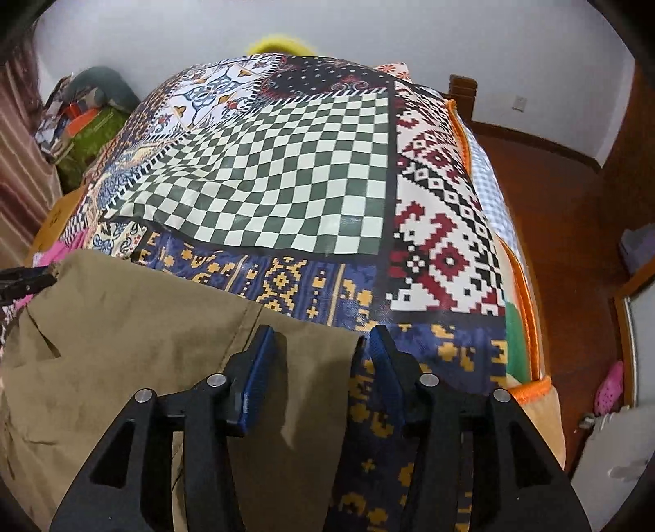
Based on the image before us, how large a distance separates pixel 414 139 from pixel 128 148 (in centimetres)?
44.8

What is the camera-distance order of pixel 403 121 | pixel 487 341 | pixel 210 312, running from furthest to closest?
pixel 403 121, pixel 210 312, pixel 487 341

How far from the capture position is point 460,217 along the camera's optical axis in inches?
4.89

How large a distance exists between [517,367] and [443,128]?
0.194 meters

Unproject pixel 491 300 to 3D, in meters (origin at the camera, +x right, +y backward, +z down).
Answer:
(0.083, -0.102, 0.014)

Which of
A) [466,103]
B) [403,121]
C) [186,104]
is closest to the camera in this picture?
[403,121]

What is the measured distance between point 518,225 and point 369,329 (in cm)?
105.2

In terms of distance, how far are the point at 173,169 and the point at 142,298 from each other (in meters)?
0.167

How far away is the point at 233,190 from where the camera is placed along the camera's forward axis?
0.209 metres

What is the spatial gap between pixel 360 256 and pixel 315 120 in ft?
0.511

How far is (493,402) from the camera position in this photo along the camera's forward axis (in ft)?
0.192

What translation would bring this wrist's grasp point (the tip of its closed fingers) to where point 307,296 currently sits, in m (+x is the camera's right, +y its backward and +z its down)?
(-0.008, -0.014, -0.022)

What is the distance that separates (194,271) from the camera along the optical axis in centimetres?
16.8

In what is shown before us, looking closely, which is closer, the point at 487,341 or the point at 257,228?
the point at 487,341

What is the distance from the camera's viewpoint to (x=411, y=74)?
867 millimetres

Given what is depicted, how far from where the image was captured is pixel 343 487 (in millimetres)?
81

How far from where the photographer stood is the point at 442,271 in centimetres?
11.4

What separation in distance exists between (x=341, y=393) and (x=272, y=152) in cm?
20.5

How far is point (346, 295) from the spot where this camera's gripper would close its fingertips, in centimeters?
2.8

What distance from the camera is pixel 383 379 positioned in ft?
0.300

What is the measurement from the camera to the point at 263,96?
10.71 inches

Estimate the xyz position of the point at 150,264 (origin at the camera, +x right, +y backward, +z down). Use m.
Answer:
(-0.135, -0.169, -0.005)

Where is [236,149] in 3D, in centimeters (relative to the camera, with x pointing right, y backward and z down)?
(-8.6, -23.0, -12.5)

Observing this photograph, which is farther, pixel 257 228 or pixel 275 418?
pixel 257 228

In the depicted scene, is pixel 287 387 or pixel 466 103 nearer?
pixel 287 387

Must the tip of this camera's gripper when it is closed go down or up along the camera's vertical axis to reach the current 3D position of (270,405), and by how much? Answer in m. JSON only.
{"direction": "down", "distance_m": 0.021}

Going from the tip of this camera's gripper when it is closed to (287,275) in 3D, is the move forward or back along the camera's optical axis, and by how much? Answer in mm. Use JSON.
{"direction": "forward", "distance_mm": 25}
